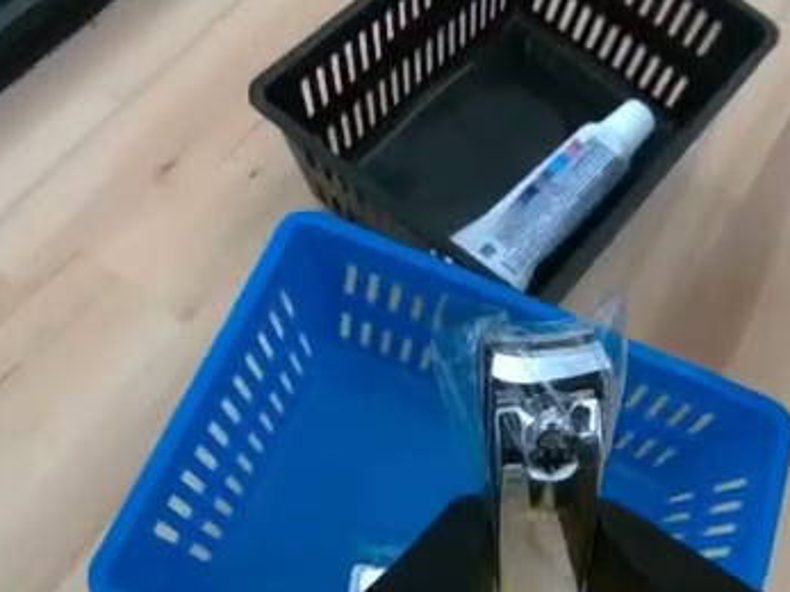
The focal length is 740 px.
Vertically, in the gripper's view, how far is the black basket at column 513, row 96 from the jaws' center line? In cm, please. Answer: up 7.3 cm
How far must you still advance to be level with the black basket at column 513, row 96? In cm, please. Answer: about 23.0 cm
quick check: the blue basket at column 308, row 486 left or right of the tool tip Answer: left
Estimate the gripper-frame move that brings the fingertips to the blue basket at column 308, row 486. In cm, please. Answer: left 6.2 cm, down 4.6 cm and forward 11.2 cm
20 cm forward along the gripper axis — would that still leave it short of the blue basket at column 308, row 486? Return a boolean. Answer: false
